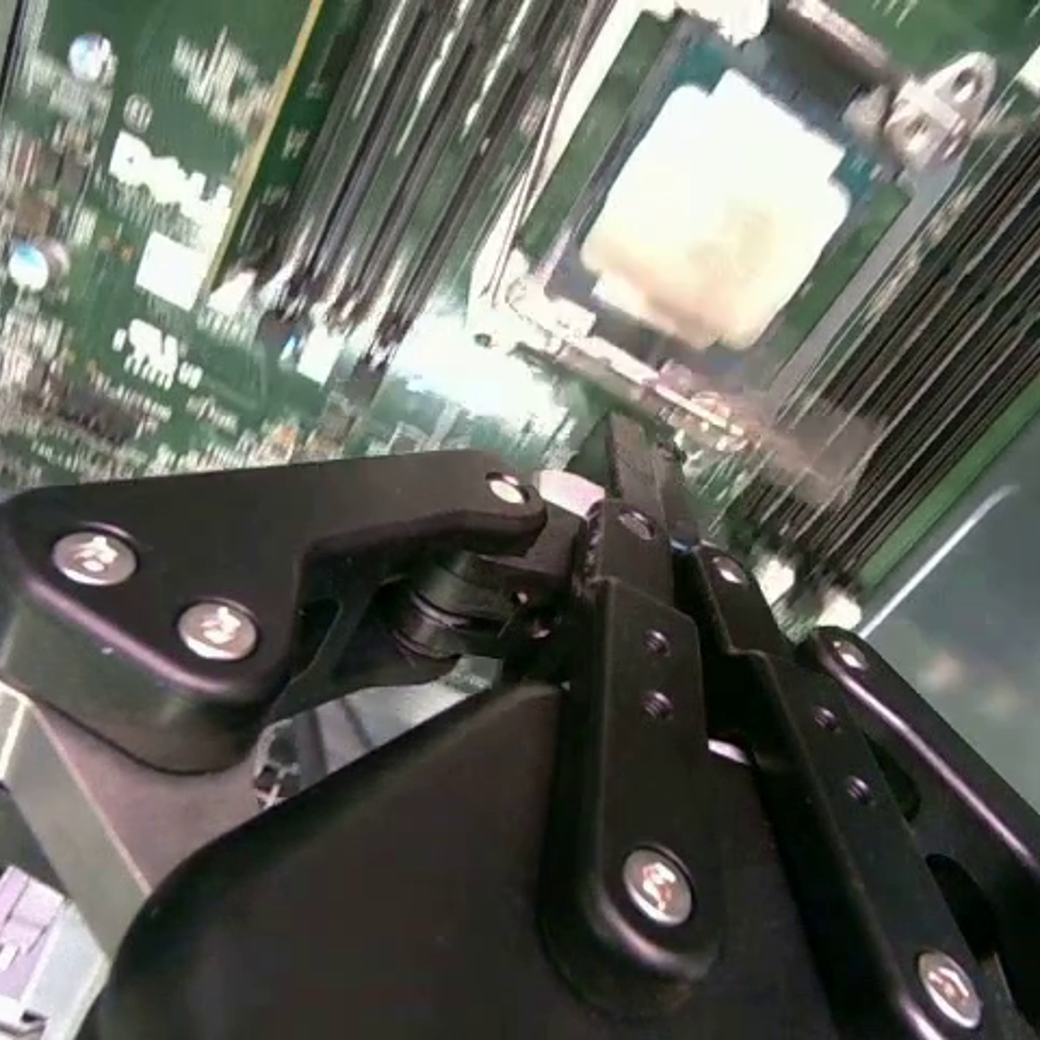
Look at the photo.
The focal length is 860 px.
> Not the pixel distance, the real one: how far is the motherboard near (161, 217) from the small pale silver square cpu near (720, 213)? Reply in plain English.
It's about 11.9 cm.
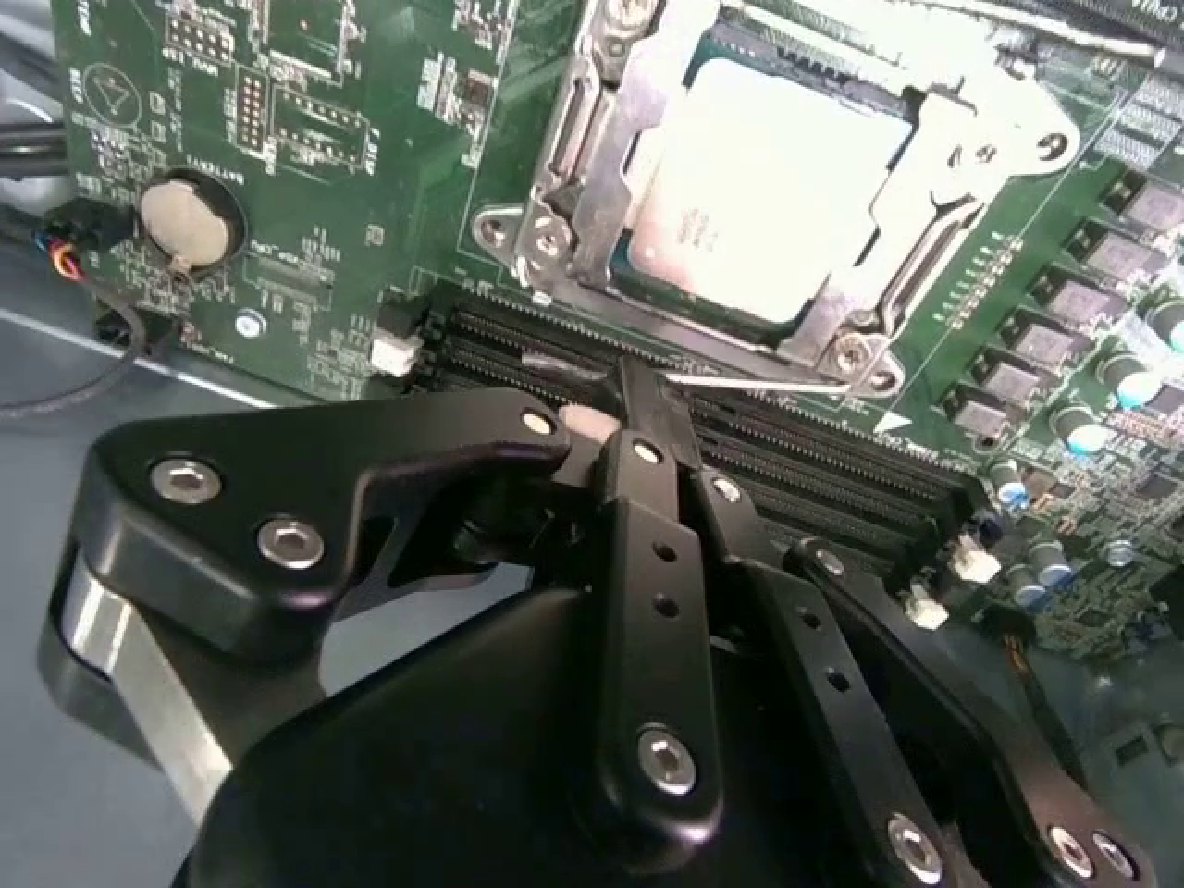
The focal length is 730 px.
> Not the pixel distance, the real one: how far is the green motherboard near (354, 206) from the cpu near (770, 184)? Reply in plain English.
It's about 9.0 cm.
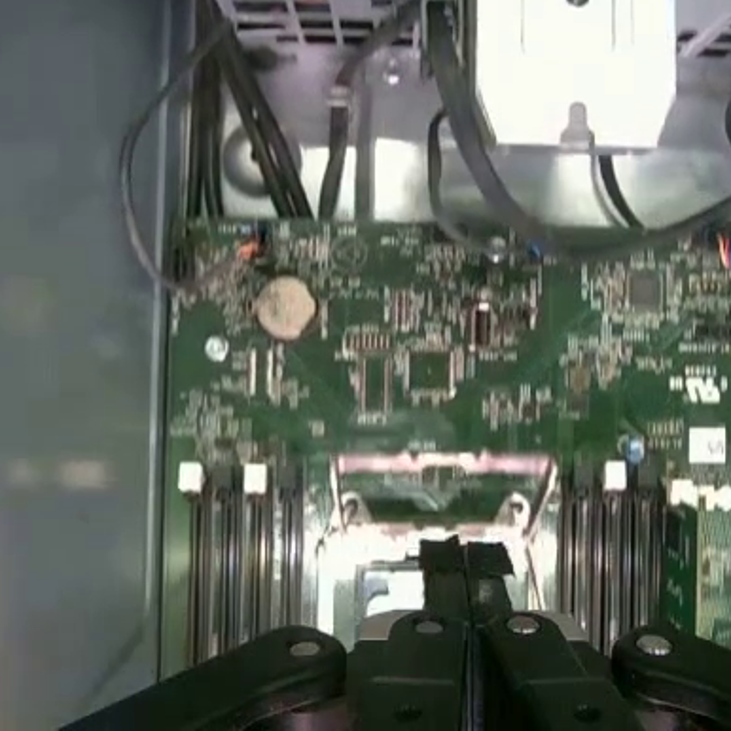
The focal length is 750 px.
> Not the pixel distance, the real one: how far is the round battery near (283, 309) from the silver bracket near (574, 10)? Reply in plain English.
It's about 13.3 cm.
